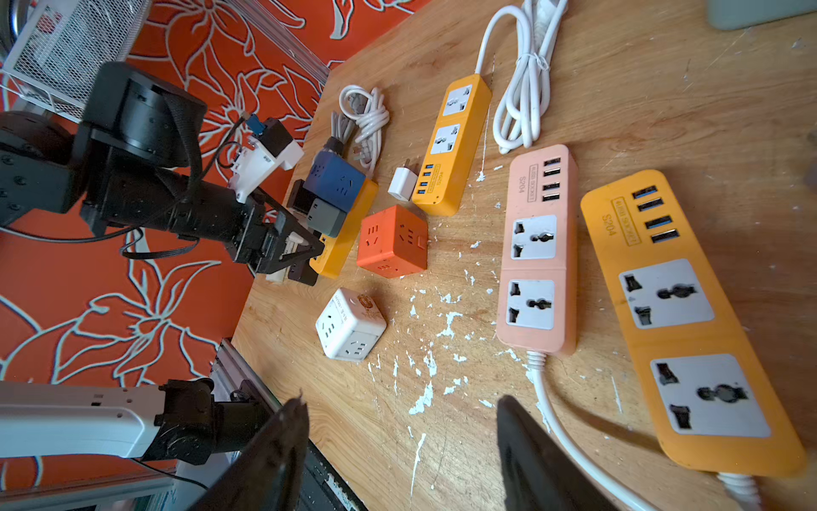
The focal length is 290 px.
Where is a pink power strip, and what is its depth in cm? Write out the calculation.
Location: (537, 277)
Edge pixels: (535, 351), (538, 150)
Apparent span = sqrt((538 - 535)**2 + (351 - 150)**2) = 201 px
True span ~ 15.7 cm
Depth = focal length * true span / apparent span = 290 * 15.7 / 201 = 22.7 cm
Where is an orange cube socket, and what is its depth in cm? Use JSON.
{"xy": [392, 231], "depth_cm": 30.6}
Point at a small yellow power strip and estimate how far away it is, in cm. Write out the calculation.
Location: (464, 110)
Edge pixels: (431, 137), (475, 151)
Apparent span = sqrt((475 - 431)**2 + (151 - 137)**2) = 46 px
True span ~ 5.5 cm
Depth = focal length * true span / apparent span = 290 * 5.5 / 46 = 34.7 cm
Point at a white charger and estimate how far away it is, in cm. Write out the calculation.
Location: (350, 325)
Edge pixels: (323, 310), (374, 343)
Apparent span = sqrt((374 - 323)**2 + (343 - 310)**2) = 61 px
True span ~ 7.1 cm
Depth = focal length * true span / apparent span = 290 * 7.1 / 61 = 33.8 cm
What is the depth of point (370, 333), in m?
0.33
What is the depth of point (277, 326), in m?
0.54
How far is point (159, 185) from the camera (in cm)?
28.1
